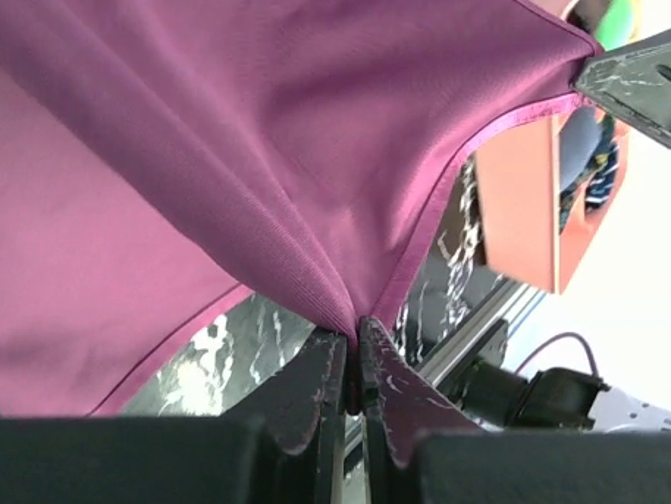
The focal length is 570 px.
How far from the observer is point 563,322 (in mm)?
884

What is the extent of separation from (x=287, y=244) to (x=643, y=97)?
7.23 inches

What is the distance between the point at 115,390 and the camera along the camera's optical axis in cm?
28.4

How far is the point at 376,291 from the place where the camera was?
0.19 meters

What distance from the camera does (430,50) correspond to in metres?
0.25

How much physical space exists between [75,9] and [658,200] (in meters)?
0.71

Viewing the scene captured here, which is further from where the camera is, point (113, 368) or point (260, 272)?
point (113, 368)

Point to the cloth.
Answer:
(185, 110)

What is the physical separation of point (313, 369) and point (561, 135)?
1.515 feet

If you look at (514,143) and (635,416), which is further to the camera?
(635,416)

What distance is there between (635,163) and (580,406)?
0.34 m

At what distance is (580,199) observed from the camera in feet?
1.96

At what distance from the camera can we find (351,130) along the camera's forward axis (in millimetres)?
238

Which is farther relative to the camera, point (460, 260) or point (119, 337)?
point (460, 260)

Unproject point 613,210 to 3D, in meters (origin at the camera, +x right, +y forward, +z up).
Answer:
(0.376, 0.755, 0.056)

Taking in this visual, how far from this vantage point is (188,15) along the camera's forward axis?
253mm

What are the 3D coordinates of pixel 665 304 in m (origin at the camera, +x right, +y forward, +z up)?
(0.457, 0.766, -0.073)

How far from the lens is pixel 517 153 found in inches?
18.64
